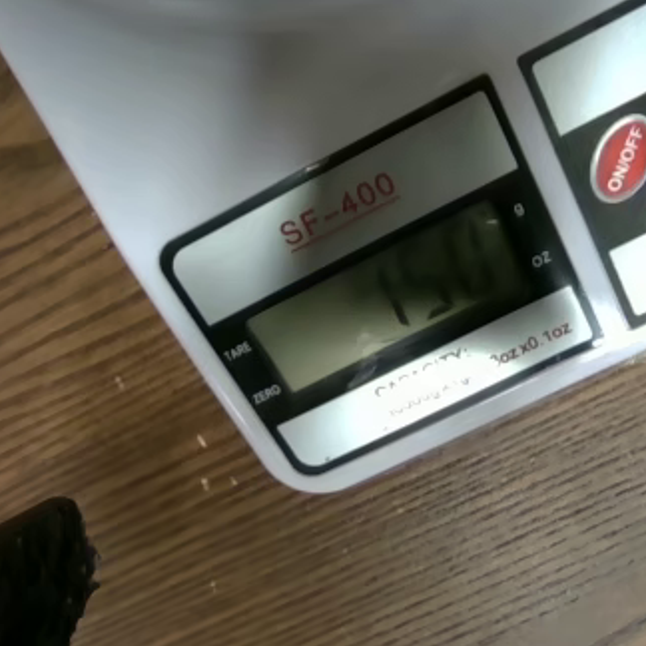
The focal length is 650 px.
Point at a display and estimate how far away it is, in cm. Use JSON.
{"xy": [447, 274], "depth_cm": 12.2}
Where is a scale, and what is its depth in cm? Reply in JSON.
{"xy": [455, 164], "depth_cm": 11.5}
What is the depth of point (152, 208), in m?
0.12
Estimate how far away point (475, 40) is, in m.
0.11
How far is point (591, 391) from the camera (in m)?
0.15
